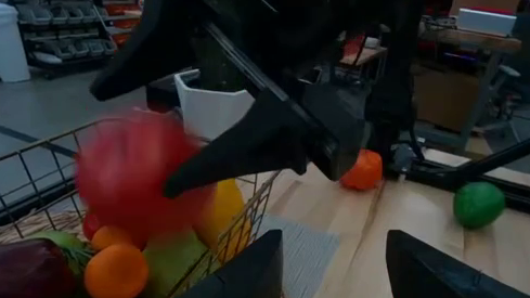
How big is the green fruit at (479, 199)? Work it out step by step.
Physical size ≈ 7.0 cm
Edge pixels: (479, 182), (479, 228)
Size in the image = 228 - 182 = 46 px
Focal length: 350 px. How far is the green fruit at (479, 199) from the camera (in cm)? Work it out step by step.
Depth = focal length × physical size / size in the image = 350 × 7.0 / 46 = 53.3 cm
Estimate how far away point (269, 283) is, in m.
0.084
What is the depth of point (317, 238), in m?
0.479
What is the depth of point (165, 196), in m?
0.186
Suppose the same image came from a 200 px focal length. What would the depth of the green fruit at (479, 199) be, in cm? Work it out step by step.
Depth = focal length × physical size / size in the image = 200 × 7.0 / 46 = 30.4 cm
